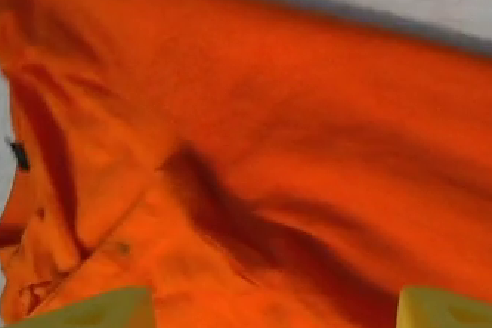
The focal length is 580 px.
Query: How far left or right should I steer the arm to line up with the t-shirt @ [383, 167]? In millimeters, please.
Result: The left/right displacement of the t-shirt @ [383, 167] relative to the tool tip is 34 mm to the right.
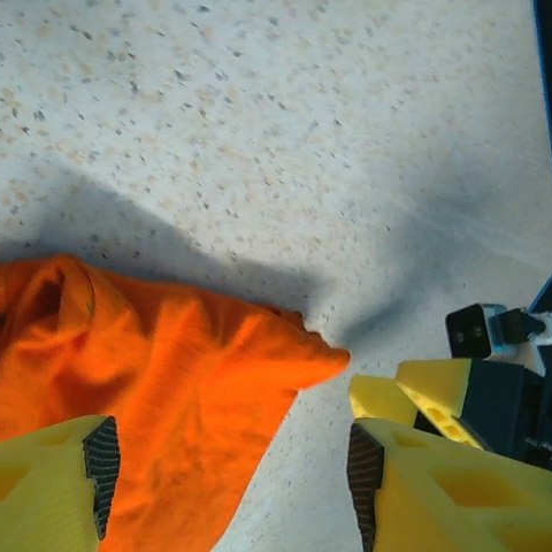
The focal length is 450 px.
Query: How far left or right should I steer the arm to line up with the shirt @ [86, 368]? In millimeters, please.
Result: The left/right displacement of the shirt @ [86, 368] relative to the tool tip is 53 mm to the left.
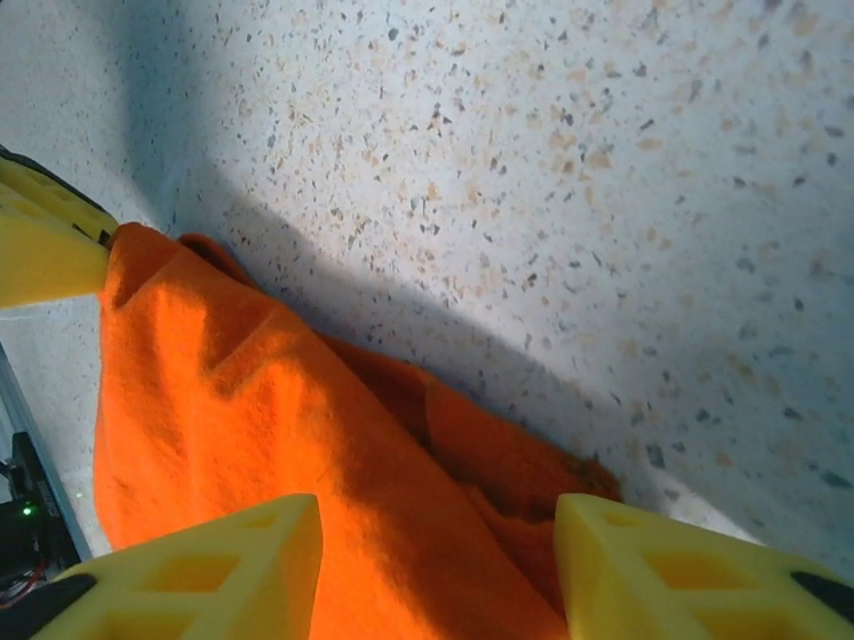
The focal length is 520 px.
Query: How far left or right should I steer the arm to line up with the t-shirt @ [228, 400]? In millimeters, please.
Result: The left/right displacement of the t-shirt @ [228, 400] relative to the tool tip is 57 mm to the left.
